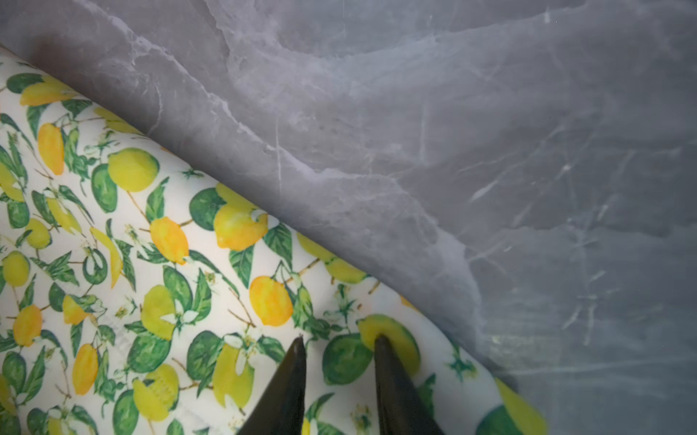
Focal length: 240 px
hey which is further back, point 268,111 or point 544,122 point 268,111
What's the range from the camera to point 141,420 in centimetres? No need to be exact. 12
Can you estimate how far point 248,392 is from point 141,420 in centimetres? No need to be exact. 6
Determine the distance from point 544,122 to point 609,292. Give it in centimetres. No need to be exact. 6
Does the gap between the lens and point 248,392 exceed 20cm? no
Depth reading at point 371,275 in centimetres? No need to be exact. 11
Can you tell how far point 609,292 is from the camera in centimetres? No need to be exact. 8
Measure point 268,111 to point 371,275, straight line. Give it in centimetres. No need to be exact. 9
